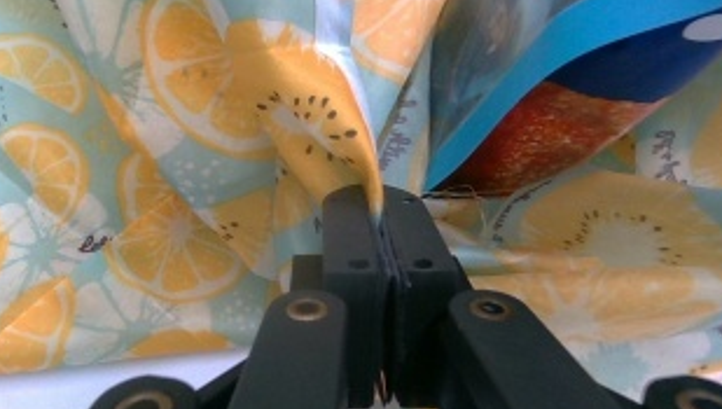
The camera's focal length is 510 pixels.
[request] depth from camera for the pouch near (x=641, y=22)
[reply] roughly 3.3 inches
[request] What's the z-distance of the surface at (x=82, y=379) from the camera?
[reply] roughly 5.8 inches
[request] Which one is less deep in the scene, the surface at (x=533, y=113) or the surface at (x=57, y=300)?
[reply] the surface at (x=533, y=113)
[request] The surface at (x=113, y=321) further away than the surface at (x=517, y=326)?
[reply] yes
